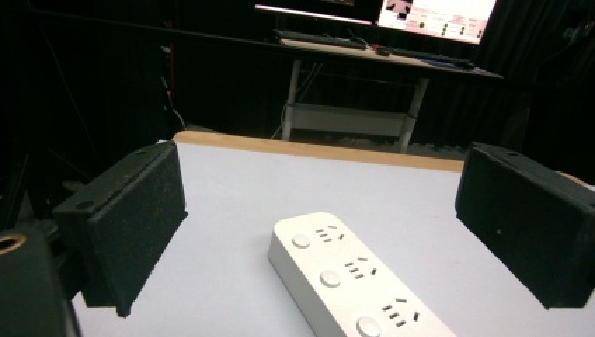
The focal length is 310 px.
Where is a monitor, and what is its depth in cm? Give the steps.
Position in the image: (453, 18)
Opposite edges: (376, 22), (487, 22)
Apparent size = 487 − 376 = 111 px
Real size ≈ 60.4 cm
Depth = focal length × real size ÷ apparent size = 310 × 60.4 ÷ 111 = 168.7 cm
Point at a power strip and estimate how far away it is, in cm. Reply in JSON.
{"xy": [354, 299], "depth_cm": 20.7}
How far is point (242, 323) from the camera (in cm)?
21.5
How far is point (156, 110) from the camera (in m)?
1.347
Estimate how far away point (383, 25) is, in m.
1.614
